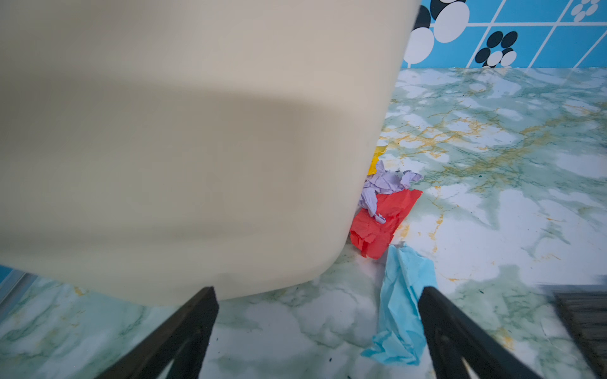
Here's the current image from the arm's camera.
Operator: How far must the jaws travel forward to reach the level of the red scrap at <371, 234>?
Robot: That'd be 7.6 cm.
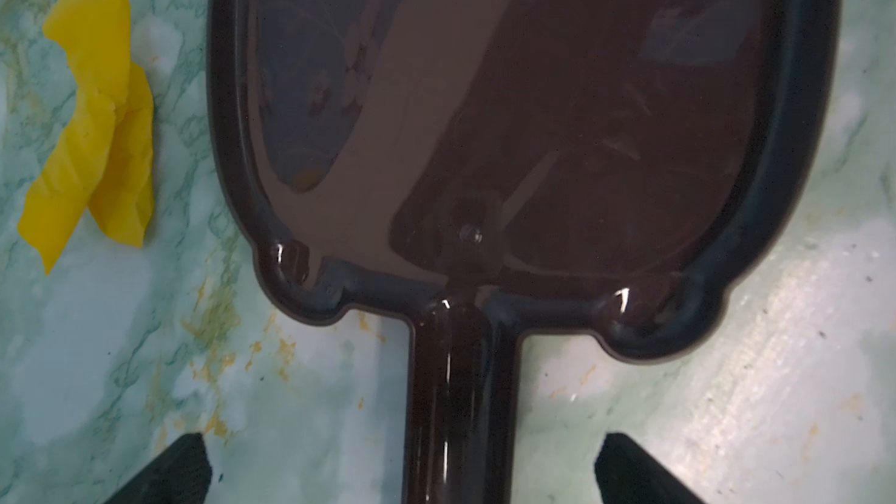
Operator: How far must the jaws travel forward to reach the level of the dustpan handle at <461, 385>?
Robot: That'd be 2.2 cm.
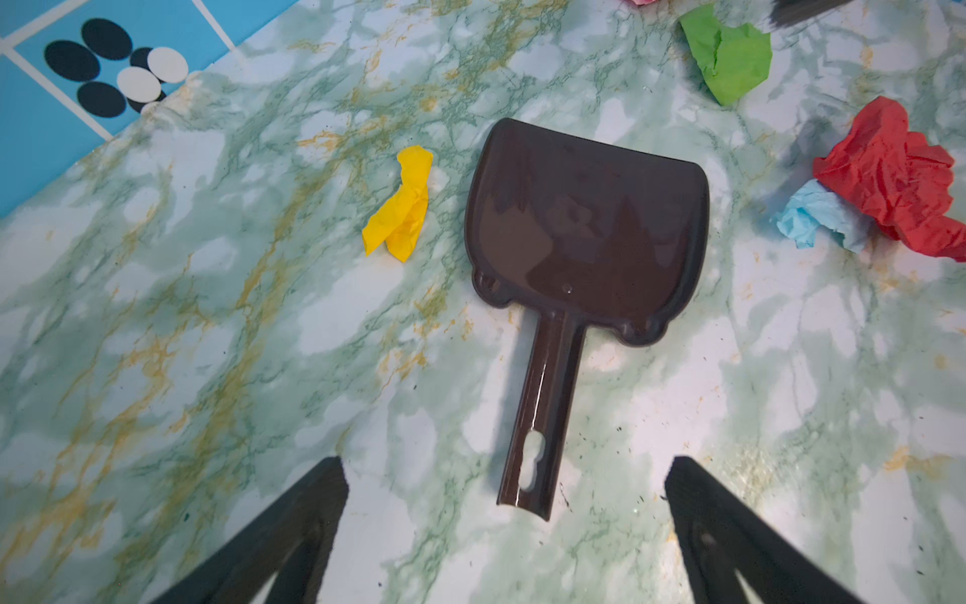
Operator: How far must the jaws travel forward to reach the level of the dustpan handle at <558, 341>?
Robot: That'd be 11.2 cm.
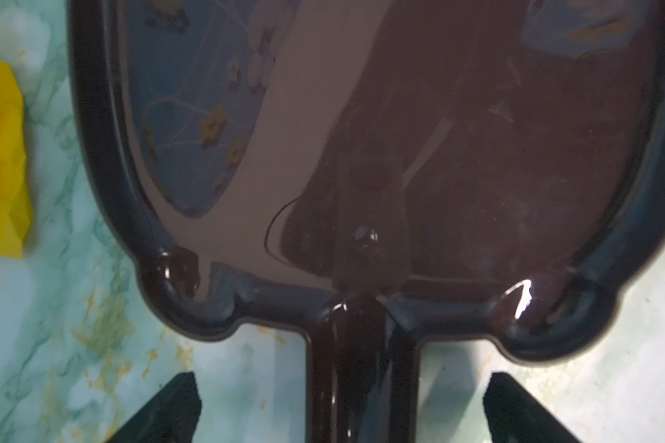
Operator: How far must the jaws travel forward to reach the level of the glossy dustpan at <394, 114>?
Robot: That'd be 3.5 cm.
